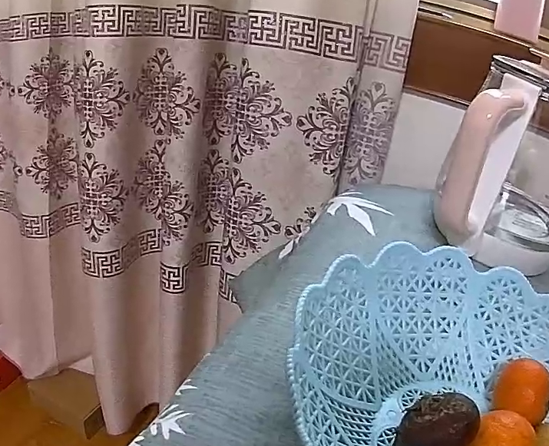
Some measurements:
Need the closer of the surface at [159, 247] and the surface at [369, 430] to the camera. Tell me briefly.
Should be the surface at [369, 430].
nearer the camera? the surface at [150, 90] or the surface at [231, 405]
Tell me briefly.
the surface at [231, 405]
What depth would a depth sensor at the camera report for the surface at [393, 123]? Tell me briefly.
Close to 66cm.
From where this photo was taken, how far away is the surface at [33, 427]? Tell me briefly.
The surface at [33, 427] sits about 96cm away.
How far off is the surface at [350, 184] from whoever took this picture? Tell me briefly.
The surface at [350, 184] sits about 67cm away.
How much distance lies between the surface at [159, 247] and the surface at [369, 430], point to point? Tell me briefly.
roughly 62cm
